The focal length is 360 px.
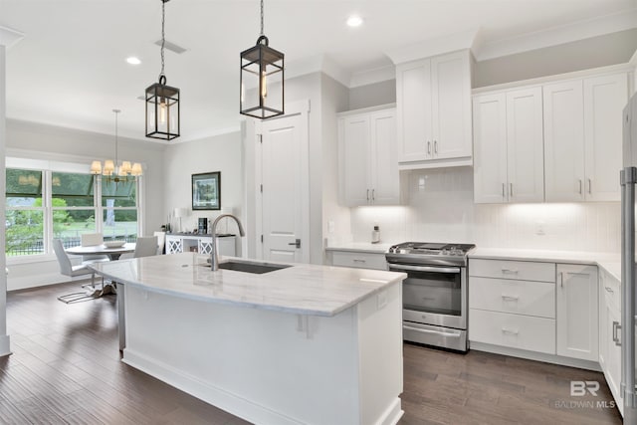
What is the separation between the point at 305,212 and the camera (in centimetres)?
398

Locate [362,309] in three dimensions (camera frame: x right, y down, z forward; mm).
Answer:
(233, 508, 1913)

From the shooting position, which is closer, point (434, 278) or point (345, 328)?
point (345, 328)

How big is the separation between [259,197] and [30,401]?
2.66 metres

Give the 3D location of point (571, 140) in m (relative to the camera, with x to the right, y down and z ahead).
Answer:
(2.15, -0.61, 3.08)

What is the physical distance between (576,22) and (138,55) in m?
4.15

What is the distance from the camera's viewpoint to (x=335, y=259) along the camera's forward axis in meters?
3.95

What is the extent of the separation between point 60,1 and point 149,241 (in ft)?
11.6

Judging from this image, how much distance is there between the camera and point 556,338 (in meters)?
2.92

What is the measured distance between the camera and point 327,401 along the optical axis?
1.97 meters

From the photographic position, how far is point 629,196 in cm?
125

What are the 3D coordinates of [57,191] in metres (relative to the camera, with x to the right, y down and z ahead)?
(-4.71, -0.38, 6.55)

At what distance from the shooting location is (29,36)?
331 centimetres

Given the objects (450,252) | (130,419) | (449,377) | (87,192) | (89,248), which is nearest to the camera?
(130,419)

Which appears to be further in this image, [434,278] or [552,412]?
[434,278]

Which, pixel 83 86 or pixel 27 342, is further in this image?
pixel 83 86

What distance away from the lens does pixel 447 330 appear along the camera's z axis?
10.8ft

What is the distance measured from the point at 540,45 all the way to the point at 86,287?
7.14m

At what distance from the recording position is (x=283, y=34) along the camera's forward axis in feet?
11.0

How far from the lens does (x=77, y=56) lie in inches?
147

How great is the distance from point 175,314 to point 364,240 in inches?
93.0

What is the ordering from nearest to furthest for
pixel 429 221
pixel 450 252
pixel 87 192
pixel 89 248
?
pixel 450 252
pixel 429 221
pixel 89 248
pixel 87 192

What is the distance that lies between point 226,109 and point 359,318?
4807mm
